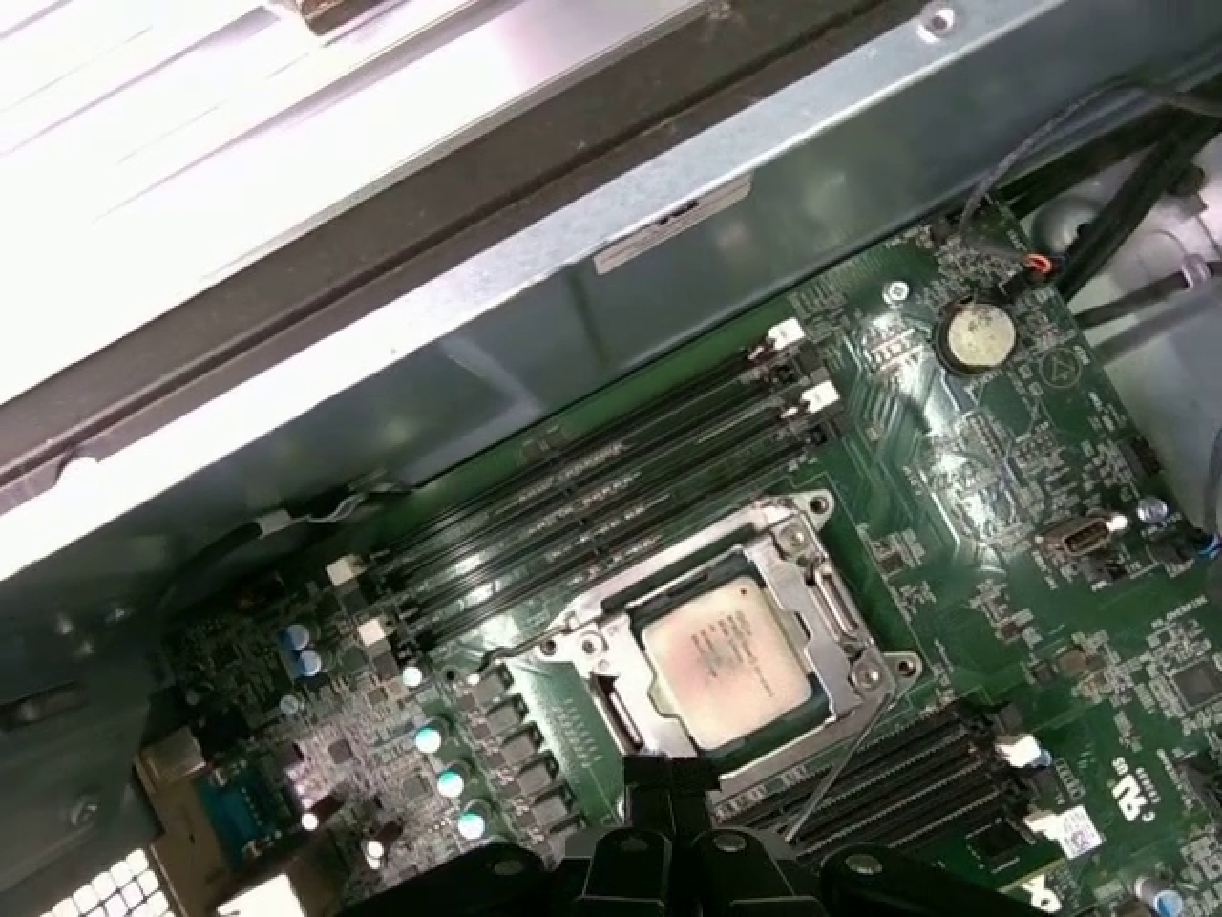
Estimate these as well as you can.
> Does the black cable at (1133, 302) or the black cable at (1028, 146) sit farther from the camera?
black cable at (1133, 302)
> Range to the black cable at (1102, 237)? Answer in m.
0.237
